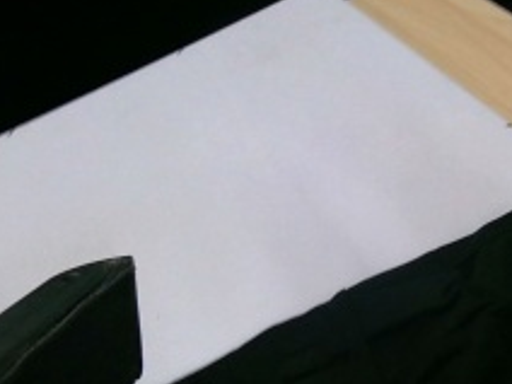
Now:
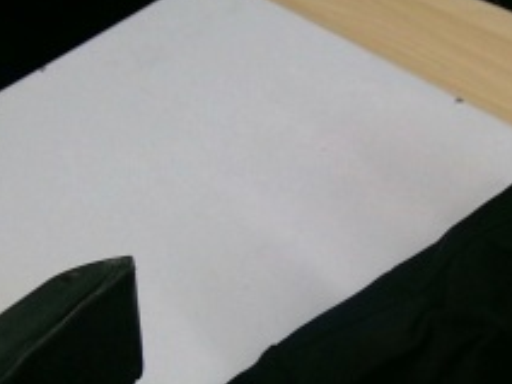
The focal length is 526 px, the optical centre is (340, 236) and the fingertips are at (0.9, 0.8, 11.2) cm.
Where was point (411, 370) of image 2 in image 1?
[441, 319]
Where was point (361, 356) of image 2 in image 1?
[407, 304]
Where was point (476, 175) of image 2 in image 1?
out of view
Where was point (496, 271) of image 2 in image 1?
[511, 260]
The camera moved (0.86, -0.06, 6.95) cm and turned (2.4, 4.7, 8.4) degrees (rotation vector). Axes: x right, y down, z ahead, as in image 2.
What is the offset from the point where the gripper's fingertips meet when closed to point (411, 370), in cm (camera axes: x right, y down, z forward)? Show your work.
Match in image 1: (441, 319)
Lens distortion: small
Without the rotation = (441, 319) rotated by (-2.4, -4.7, -8.4) degrees = (410, 328)
Parallax in y = 328 - 370 = -42 px
Pixels from centre = 328 - 236 = 92 px
Depth = (focal length × move down - pixels from centre × move ahead) / parallax = (526 × (-0.06) - 92 × 6.95) / (-42) = (-31.56 - 639.4) / (-42) = -670.96 / (-42) = 16.0 cm
Right of the camera = (x - centre x) × depth / focal length = (411 - 340) × 16.0 / 526 = 2.2 cm
Down from the camera = (y - centre y) × depth / focal length = (370 - 236) × 16.0 / 526 = 4.1 cm
Offset = (right, down, depth) - fingertips = (2.2, 4.1, 16.0) - (0.9, 0.8, 11.2) = (1.3, 3.3, 4.8) cm
Between the fingers? no
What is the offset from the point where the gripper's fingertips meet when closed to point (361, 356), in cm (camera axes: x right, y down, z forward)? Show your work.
Match in image 1: (407, 304)
Lens distortion: small
Without the rotation = (407, 304) rotated by (-2.4, -4.7, -8.4) degrees = (375, 318)
Parallax in y = 318 - 356 = -38 px
Pixels from centre = 318 - 236 = 82 px
Depth = (focal length × move down - pixels from centre × move ahead) / parallax = (526 × (-0.06) - 82 × 6.95) / (-38) = (-31.56 - 569.9) / (-38) = -601.46 / (-38) = 15.8 cm
Right of the camera = (x - centre x) × depth / focal length = (361 - 340) × 15.8 / 526 = 0.6 cm
Down from the camera = (y - centre y) × depth / focal length = (356 - 236) × 15.8 / 526 = 3.6 cm
Offset = (right, down, depth) - fingertips = (0.6, 3.6, 15.8) - (0.9, 0.8, 11.2) = (-0.3, 2.8, 4.6) cm
Between the fingers? no
